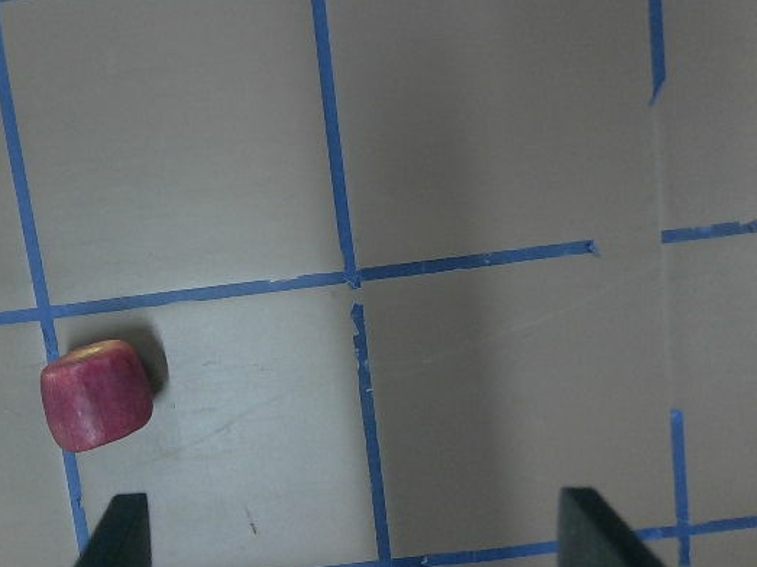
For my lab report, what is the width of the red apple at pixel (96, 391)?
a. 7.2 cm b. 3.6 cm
a. 7.2 cm

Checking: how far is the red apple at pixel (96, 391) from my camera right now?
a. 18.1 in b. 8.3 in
a. 18.1 in

